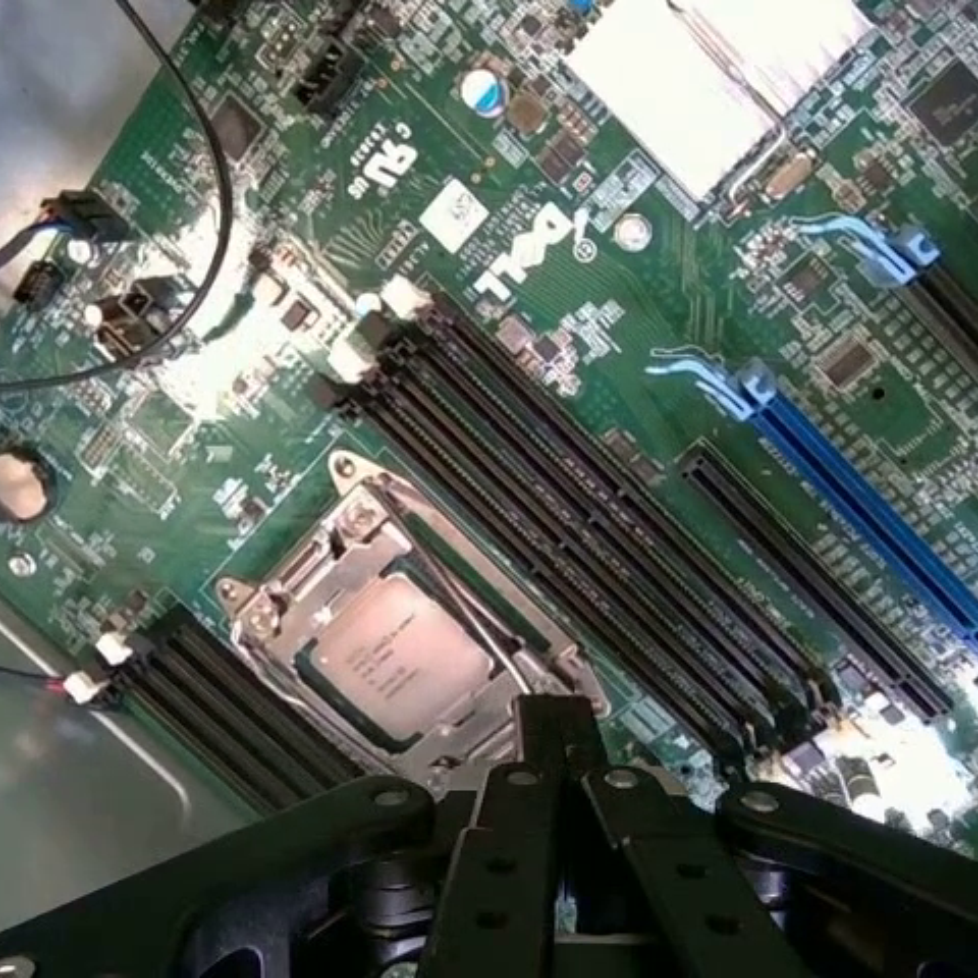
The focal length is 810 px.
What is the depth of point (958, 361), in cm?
17.5
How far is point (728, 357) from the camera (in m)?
0.185
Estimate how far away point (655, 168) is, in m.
0.175
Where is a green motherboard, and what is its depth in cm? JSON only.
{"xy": [514, 245], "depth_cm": 18.6}
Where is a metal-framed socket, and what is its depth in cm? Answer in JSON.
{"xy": [296, 602], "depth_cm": 22.4}
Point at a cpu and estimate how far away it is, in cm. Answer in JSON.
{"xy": [396, 648], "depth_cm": 22.0}
